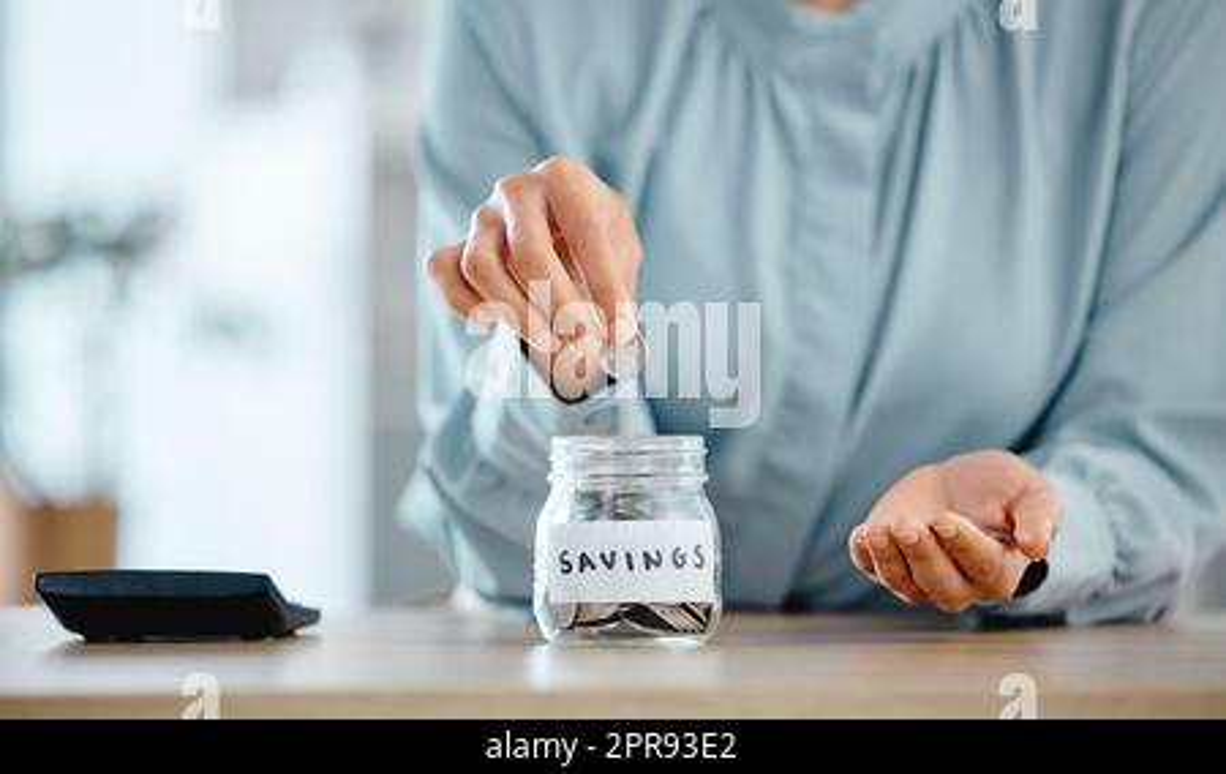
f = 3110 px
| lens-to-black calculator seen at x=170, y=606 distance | 1.5 m |
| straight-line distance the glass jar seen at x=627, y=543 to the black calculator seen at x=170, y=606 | 0.2 m |
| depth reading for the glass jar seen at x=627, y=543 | 1.4 m |
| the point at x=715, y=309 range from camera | 1.8 m |
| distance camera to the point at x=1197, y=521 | 1.7 m |
